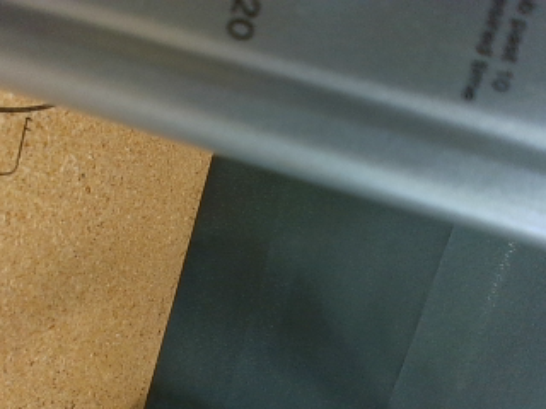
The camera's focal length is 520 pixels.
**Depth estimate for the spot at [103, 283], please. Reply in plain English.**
The camera is 30.4 cm from the spot at [103, 283].

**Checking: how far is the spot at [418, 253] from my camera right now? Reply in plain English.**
The spot at [418, 253] sits about 39.5 cm away.

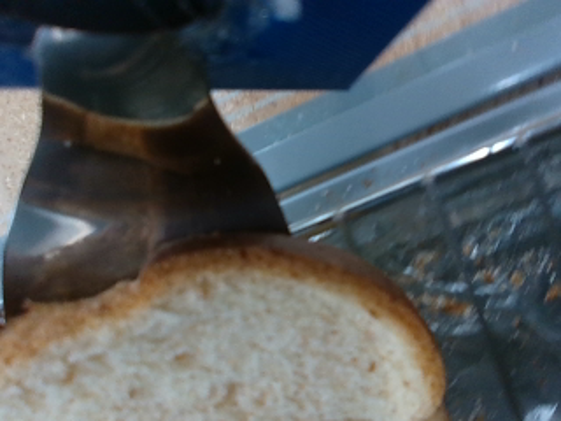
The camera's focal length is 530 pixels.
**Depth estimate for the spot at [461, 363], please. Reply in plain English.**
The camera is 17.2 cm from the spot at [461, 363].

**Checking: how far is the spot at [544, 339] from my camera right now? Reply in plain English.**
The spot at [544, 339] sits about 16.9 cm away.

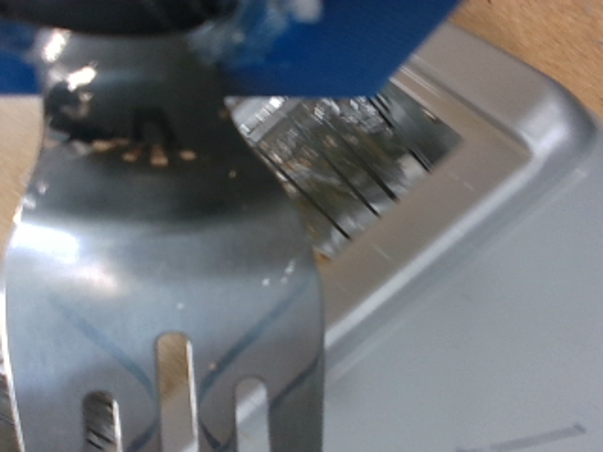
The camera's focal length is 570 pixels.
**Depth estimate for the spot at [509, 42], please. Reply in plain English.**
The camera is 40.0 cm from the spot at [509, 42].

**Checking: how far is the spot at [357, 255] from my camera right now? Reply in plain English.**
The spot at [357, 255] sits about 17.2 cm away.

